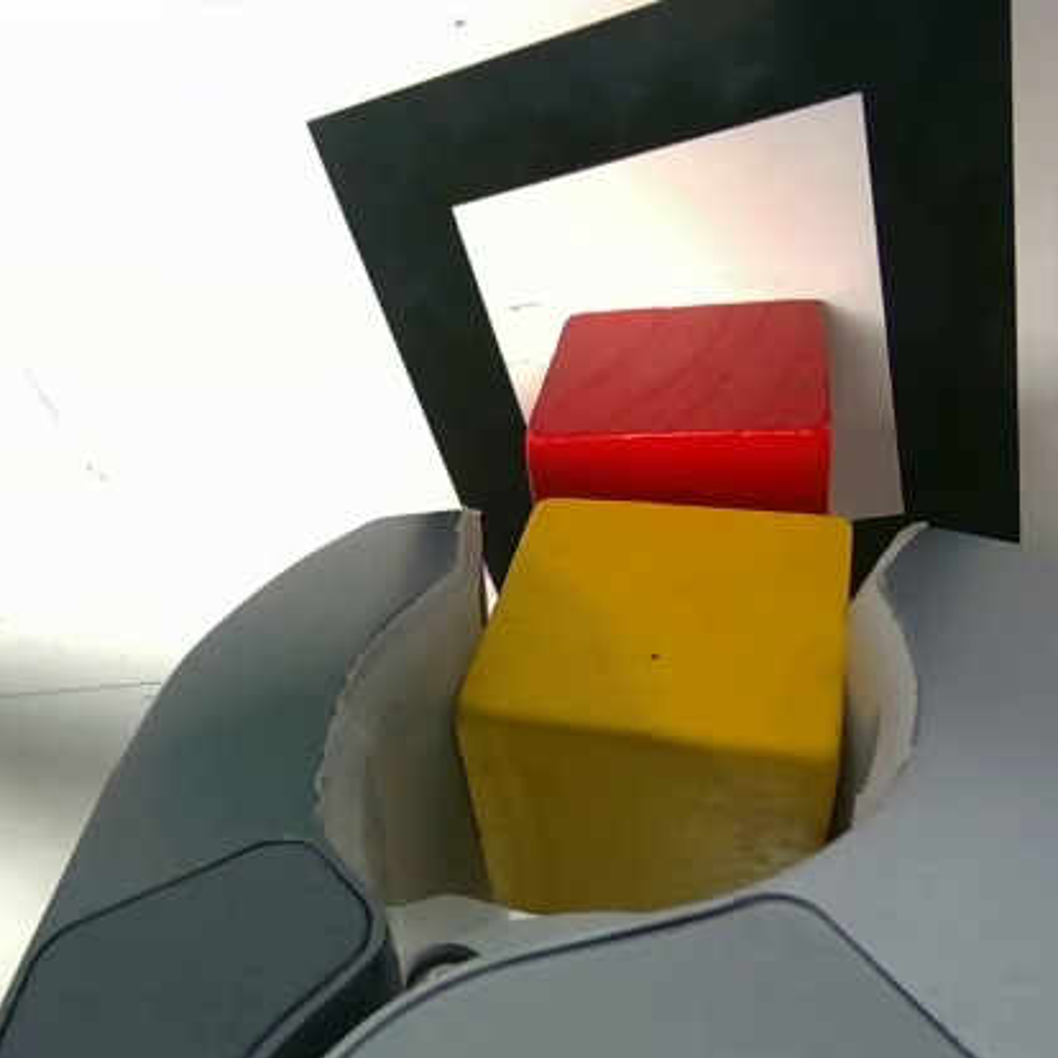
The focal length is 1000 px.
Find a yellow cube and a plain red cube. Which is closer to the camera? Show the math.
Yellow cube: at (650, 701), depth ≈ 10.3 cm
Plain red cube: at (696, 407), depth ≈ 13.5 cm
Comparison: 10.3 < 13.5
Closer: yellow cube
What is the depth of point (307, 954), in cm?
6.7
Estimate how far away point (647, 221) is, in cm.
15.2
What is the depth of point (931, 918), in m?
0.06
